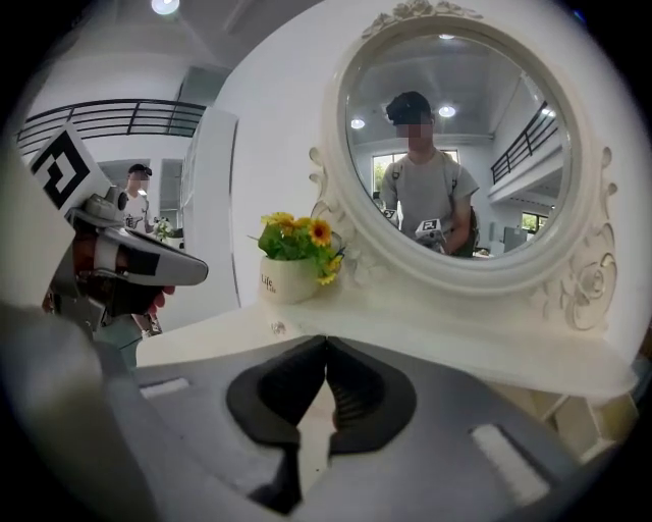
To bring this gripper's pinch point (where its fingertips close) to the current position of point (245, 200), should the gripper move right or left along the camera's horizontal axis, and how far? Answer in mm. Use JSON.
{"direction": "left", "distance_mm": 453}

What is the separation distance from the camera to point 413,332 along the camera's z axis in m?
0.184

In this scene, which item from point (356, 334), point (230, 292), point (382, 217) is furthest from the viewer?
point (230, 292)

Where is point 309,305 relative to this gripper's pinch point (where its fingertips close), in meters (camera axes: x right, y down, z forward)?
(-0.025, 0.024, 0.157)

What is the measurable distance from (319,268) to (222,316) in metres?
0.320

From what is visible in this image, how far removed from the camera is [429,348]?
149 millimetres

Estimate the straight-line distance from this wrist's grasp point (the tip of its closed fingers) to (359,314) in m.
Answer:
0.149

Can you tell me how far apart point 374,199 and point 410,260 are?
132mm

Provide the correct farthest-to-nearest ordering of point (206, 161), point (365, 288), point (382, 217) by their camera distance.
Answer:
point (206, 161) > point (365, 288) > point (382, 217)

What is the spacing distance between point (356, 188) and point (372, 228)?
0.268 feet

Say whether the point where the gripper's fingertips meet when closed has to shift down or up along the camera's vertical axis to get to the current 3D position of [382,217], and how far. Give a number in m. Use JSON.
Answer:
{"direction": "up", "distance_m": 0.131}

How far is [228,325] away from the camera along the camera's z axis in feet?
1.055

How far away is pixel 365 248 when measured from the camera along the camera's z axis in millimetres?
282

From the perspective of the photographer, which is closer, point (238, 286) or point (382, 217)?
point (382, 217)

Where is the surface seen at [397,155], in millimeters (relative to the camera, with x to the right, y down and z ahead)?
(130, -197, 237)

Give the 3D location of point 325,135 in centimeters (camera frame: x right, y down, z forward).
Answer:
(-0.4, -27.4, 27.7)

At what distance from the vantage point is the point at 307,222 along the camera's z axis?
237mm

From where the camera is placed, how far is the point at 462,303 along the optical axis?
0.192m

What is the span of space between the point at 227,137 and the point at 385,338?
1.386m

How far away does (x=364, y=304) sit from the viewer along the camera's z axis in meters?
0.280

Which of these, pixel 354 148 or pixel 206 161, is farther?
pixel 206 161

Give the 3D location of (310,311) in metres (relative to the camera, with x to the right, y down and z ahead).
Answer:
(-0.028, 0.081, 0.243)

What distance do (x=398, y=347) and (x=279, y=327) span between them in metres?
0.213

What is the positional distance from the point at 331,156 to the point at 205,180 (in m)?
0.980

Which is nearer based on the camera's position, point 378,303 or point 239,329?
point 378,303

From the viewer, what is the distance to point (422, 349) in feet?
0.488

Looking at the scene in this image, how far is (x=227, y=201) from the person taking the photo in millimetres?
918
